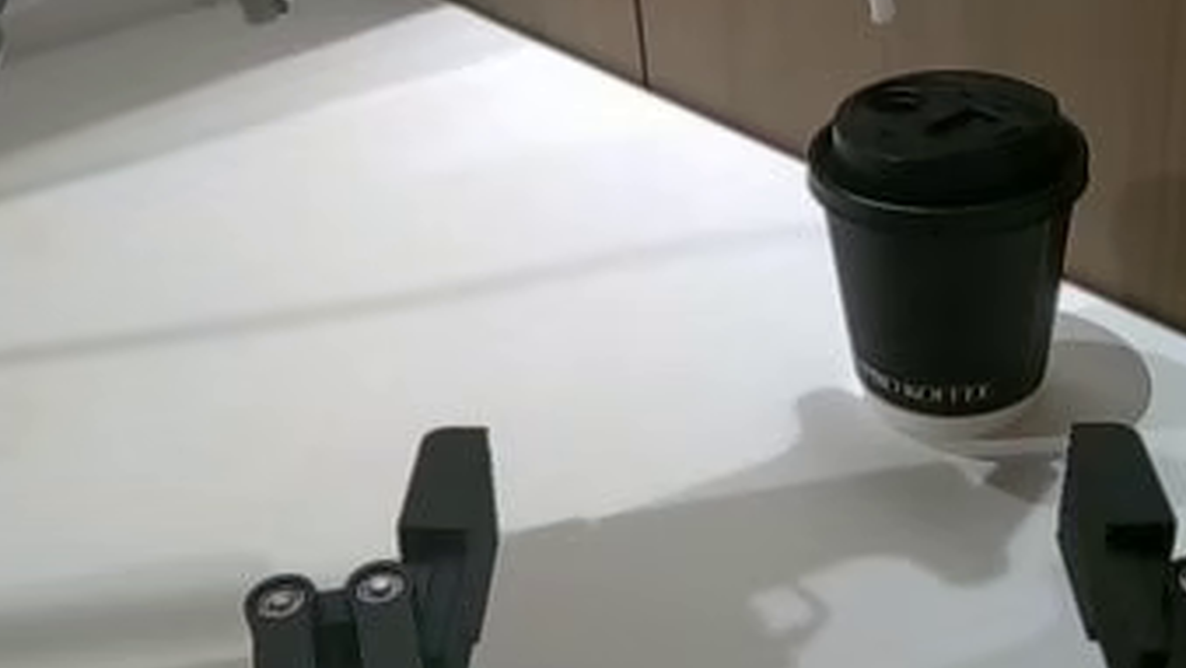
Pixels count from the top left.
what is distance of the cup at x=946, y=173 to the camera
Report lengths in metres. ~0.416 m
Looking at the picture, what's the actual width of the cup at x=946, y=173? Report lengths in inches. ~2.9 in
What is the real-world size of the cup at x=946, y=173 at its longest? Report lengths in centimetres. ~11.4 cm
